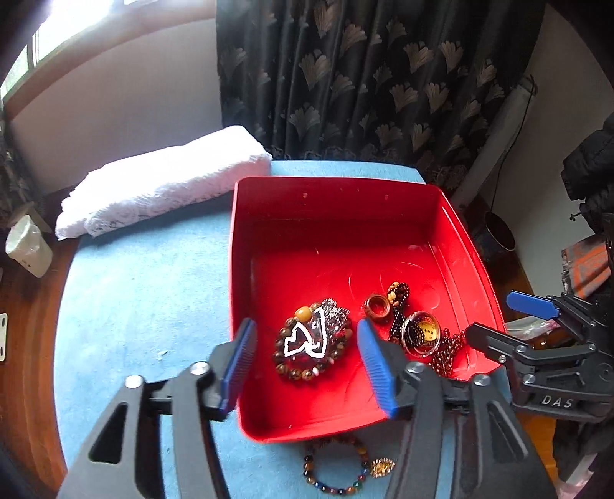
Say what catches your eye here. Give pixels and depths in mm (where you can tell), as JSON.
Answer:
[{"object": "folded white towel", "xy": [161, 184], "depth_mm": 243}, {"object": "multicolour bead bracelet", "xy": [334, 472]}, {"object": "gold pendant", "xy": [381, 468]}, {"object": "wooden ring", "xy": [378, 304]}, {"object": "clear round box", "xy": [420, 332]}, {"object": "blue cloth", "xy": [146, 299], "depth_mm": 206}]

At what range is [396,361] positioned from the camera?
0.081 meters

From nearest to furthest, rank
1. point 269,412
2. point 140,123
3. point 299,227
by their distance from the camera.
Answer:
point 269,412
point 299,227
point 140,123

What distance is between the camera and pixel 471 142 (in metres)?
0.838

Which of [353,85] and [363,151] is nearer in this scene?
[353,85]

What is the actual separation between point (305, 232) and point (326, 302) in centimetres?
9.6

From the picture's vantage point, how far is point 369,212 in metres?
0.290

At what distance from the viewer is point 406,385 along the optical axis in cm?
6.8

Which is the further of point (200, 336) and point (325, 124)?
point (325, 124)

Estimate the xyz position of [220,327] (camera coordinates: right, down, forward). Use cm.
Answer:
(-8.2, 6.3, 20.6)

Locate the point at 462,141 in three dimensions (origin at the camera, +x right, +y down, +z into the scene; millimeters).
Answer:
(736, -562, 821)

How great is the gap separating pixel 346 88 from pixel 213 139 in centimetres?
58.2

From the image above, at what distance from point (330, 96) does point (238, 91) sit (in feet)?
1.086

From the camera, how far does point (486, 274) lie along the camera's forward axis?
197 mm

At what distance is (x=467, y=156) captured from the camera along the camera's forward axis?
911 mm

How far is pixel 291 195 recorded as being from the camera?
0.251 metres

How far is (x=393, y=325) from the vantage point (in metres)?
0.219

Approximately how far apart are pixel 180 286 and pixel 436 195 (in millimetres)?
324
